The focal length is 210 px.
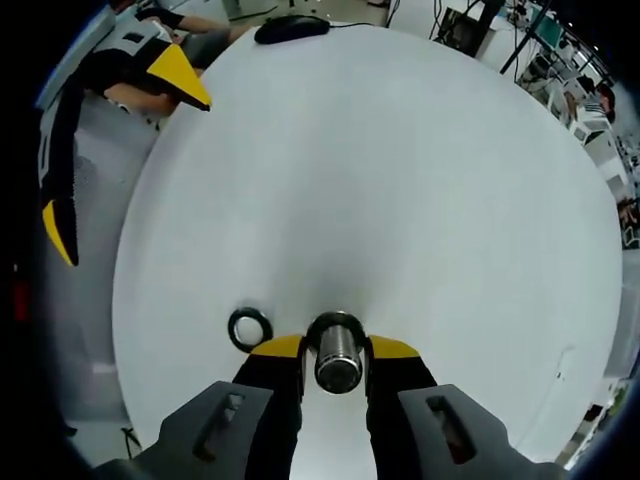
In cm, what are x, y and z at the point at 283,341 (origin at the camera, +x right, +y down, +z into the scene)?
(-2.1, 4.7, 9.4)

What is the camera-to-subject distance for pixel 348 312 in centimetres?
13.5

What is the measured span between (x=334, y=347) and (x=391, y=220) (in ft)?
0.311

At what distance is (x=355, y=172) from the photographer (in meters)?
0.150

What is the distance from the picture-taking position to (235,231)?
14.6 centimetres

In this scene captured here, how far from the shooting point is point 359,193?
14.7 centimetres

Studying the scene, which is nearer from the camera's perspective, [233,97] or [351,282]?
[351,282]

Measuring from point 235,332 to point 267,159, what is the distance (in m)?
0.134

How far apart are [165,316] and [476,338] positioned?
0.855ft

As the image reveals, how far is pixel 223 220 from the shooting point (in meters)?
0.148

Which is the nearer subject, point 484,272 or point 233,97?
point 484,272

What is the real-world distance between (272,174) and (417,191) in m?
0.111

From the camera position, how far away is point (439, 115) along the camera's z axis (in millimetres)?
158

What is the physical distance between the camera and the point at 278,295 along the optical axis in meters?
0.138

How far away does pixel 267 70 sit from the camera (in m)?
0.177

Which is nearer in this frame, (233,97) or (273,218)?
(273,218)

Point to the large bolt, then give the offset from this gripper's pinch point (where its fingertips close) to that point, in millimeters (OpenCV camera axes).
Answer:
(338,365), offset (0, -17, -55)

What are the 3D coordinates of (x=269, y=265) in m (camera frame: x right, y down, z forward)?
(-0.040, 0.014, 0.141)
